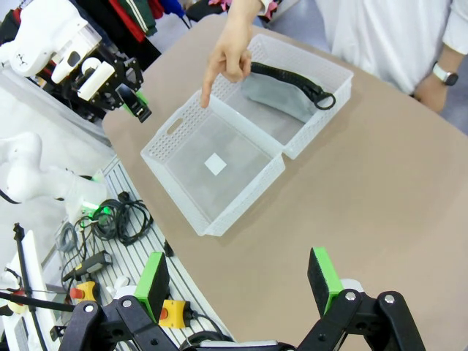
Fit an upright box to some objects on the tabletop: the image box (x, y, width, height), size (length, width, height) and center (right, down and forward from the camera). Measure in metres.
- white plastic basket: [141, 91, 144, 145], [0.299, 0.227, 0.074], [-0.056, -0.039, 0.572] m

